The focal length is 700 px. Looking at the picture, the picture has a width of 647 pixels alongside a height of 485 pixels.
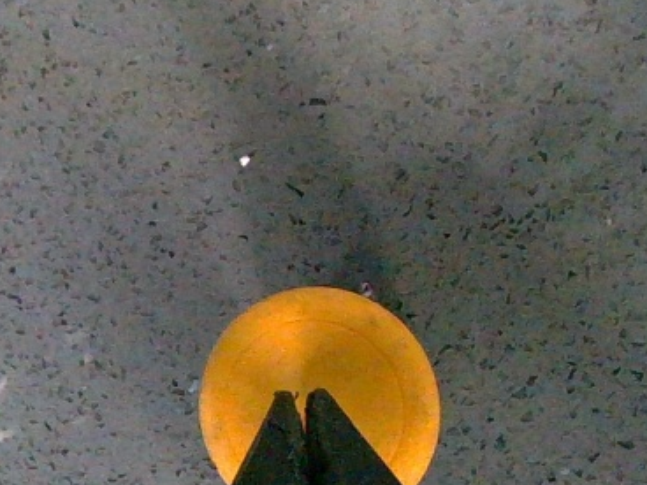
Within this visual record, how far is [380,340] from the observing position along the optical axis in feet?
0.345

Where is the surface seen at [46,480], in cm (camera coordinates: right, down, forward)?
(-7.5, 6.5, 18.2)

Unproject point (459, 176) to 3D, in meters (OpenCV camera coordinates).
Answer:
(0.033, -0.016, 0.177)

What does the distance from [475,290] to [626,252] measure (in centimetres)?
3.5

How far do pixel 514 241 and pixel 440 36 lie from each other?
0.055 m

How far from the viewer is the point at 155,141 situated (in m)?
0.189

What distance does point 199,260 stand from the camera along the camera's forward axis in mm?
184

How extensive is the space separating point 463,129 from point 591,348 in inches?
2.37

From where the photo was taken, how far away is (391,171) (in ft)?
0.589

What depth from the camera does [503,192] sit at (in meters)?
0.175

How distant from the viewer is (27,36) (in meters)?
0.197

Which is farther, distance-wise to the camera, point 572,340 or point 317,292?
point 572,340

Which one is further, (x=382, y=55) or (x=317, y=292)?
(x=382, y=55)

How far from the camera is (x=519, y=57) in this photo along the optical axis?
179 millimetres

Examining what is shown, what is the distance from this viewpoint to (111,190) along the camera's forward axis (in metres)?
0.189

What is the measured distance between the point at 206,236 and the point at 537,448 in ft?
0.315

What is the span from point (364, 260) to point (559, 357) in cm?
5.1

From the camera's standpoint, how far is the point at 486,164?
177mm

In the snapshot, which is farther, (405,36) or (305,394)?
(405,36)

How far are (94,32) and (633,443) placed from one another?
6.86 inches

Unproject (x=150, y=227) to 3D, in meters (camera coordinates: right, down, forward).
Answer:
(-0.047, -0.004, 0.186)
